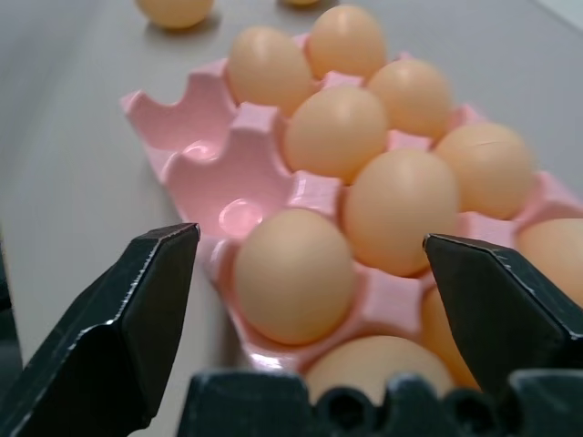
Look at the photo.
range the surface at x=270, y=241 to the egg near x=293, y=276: 1.3 cm
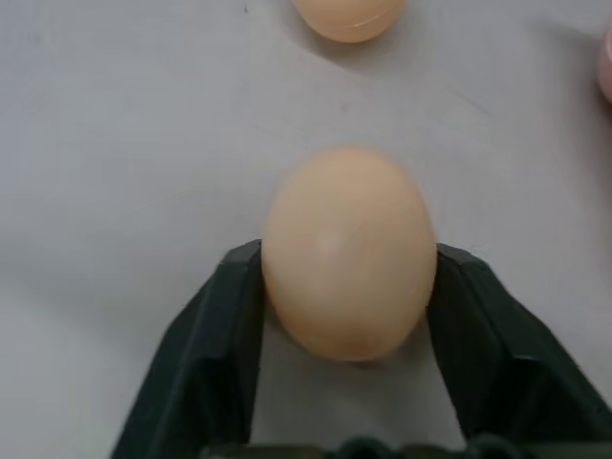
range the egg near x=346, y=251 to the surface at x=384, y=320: 1.6 cm
